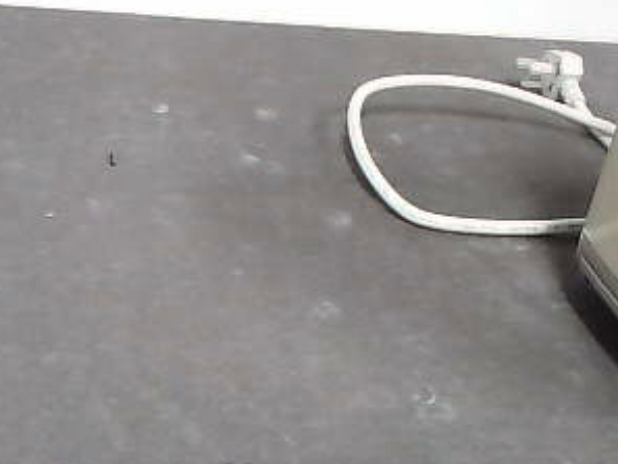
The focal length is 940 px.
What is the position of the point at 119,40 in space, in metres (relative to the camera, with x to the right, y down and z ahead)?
(-0.138, -0.139, 0.691)

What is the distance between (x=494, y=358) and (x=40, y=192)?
23.4 cm

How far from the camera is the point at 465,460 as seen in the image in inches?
12.88

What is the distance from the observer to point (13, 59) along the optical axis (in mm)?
630

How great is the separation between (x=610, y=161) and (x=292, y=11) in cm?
42.1

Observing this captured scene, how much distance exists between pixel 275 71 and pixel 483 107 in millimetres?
143

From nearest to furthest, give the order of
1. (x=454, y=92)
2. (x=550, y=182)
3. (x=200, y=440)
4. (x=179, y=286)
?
(x=200, y=440) < (x=179, y=286) < (x=550, y=182) < (x=454, y=92)

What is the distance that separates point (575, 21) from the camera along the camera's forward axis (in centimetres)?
82.6

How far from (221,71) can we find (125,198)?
210mm

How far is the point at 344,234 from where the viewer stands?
18.40 inches

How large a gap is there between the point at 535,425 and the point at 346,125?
284 millimetres

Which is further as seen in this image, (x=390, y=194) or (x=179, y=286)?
(x=390, y=194)

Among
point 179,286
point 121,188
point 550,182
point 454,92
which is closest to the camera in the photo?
point 179,286

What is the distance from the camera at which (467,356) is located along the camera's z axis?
38.5cm

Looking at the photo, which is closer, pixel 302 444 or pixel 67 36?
pixel 302 444

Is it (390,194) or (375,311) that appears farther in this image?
(390,194)

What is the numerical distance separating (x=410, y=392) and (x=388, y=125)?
0.897 feet

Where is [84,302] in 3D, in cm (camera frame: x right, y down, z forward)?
(-9.3, 2.9, 38.3)

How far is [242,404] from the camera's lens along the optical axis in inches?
13.31

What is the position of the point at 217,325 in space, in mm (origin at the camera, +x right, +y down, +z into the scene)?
(-37, 38, 382)

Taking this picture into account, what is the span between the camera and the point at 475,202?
518 mm

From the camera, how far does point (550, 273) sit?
455 mm

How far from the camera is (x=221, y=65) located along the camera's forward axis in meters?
0.665
